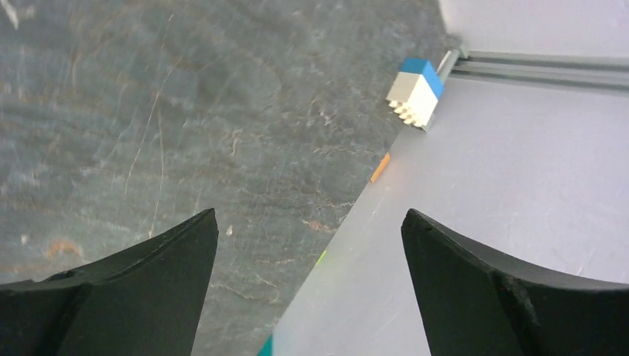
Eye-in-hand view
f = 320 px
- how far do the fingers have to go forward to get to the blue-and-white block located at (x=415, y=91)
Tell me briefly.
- I'd say 9.4 inches.
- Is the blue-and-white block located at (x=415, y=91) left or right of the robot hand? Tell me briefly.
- For the blue-and-white block located at (x=415, y=91), it's right.
